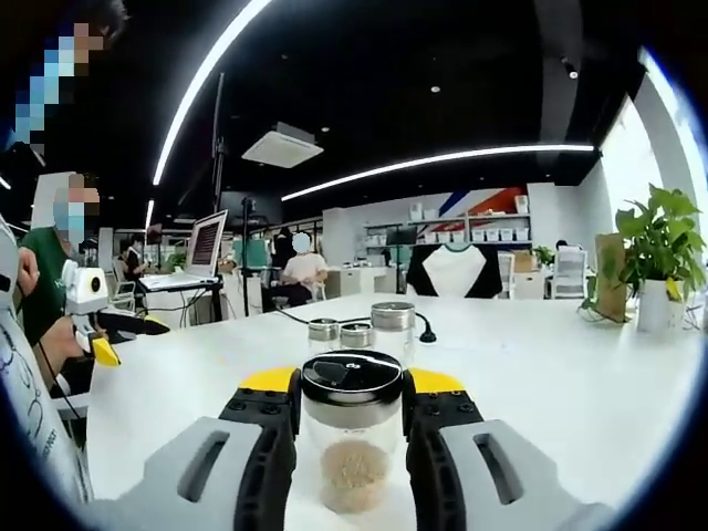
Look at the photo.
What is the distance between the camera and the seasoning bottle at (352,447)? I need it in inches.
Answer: 3.5
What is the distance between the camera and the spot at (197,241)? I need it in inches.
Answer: 32.6
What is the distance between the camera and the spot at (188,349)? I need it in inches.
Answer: 14.9
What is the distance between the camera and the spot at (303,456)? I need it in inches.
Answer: 6.3
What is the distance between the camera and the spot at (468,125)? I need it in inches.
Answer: 108.6
